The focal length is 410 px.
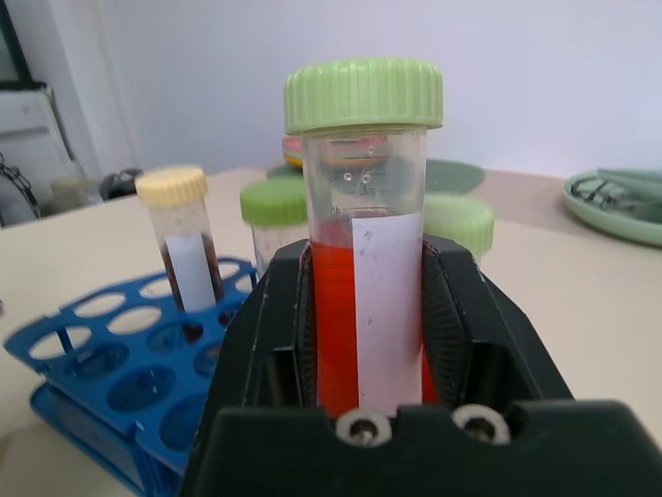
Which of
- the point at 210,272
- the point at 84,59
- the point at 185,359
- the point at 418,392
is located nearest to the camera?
the point at 418,392

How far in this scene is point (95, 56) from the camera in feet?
3.952

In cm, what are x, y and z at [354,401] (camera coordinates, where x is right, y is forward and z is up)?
(0.6, 8.9, -3.3)

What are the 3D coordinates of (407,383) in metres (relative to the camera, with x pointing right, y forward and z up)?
(0.017, 0.088, -0.029)

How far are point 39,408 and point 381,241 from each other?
0.742 feet

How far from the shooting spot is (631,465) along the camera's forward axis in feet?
0.153

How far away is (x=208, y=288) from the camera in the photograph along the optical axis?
215mm

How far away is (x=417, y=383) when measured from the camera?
0.296ft

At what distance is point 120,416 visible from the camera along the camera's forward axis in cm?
15.0

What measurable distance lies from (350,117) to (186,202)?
0.454 ft

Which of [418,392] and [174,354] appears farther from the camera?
[174,354]

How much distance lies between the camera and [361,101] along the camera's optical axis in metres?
0.072

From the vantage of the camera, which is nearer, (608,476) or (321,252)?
(608,476)

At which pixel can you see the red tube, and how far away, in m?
(364, 258), 0.081 m

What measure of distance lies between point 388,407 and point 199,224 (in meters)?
0.145

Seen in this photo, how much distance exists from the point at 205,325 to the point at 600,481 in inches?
7.13

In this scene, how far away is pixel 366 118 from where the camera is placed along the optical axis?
0.072 metres

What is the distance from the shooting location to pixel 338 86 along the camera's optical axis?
7.2 centimetres
